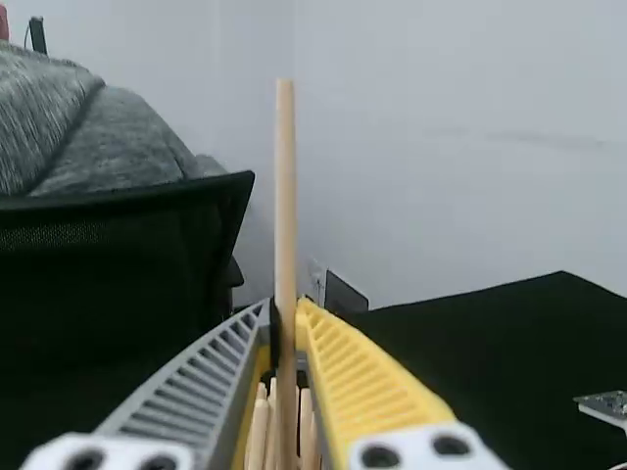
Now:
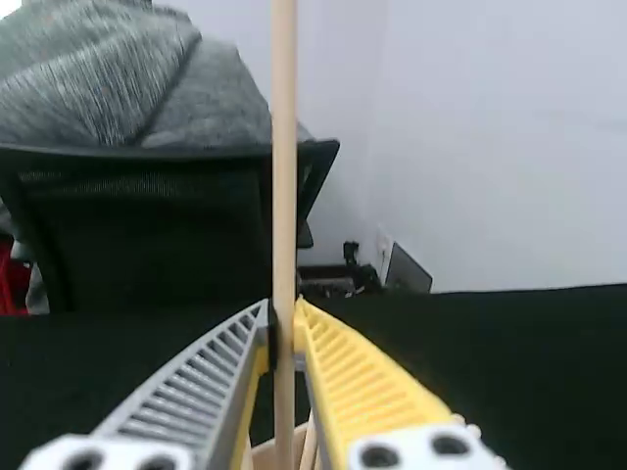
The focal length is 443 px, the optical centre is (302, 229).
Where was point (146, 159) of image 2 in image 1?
[48, 205]
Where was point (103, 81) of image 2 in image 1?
out of view
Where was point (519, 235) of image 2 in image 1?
[440, 247]
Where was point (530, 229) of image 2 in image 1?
[449, 241]
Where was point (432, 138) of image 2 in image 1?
[350, 166]
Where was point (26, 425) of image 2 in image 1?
out of view
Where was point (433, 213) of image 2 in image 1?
[360, 237]
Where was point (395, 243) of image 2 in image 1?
[328, 270]
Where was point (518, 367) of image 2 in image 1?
[455, 371]
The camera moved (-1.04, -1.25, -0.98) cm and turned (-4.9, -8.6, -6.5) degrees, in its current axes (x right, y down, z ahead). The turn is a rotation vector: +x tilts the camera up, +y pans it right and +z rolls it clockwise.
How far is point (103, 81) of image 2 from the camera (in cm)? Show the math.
Match in image 1: out of view, so can't triangulate
Estimated depth: about 52.2 cm
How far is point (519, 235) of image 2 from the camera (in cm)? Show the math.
Match in image 1: (440, 247)
Lens distortion: small
With the camera's turn undone = (440, 247) rotated by (4.9, 8.6, 6.5) degrees = (516, 229)
Disparity in y = 229 - 235 = -6 px, too small to triangulate
Estimated depth: about 100.0 cm
